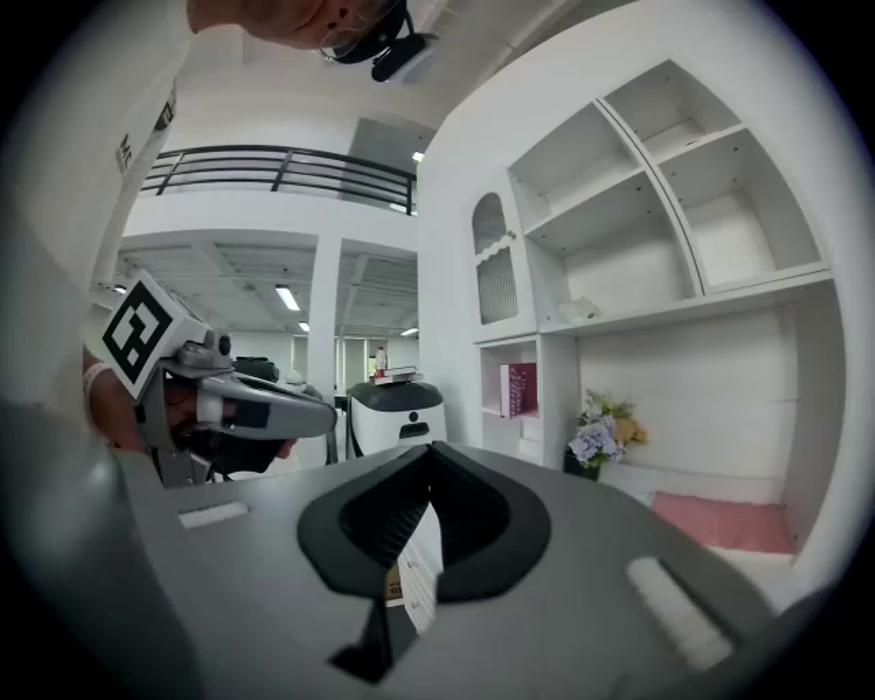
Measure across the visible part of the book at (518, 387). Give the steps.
Actual size ≈ 16.2 cm
Opposite edges: (518, 364), (518, 416)
Apparent size = 416 − 364 = 52 px
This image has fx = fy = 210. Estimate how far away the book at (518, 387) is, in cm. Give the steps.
Depth = focal length × actual size / apparent size = 210 × 16.2 / 52 = 65.4 cm
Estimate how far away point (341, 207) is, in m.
1.66
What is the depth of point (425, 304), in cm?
176.8
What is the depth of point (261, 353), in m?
4.23
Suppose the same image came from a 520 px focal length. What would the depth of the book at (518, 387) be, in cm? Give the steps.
Depth = focal length × actual size / apparent size = 520 × 16.2 / 52 = 162.0 cm
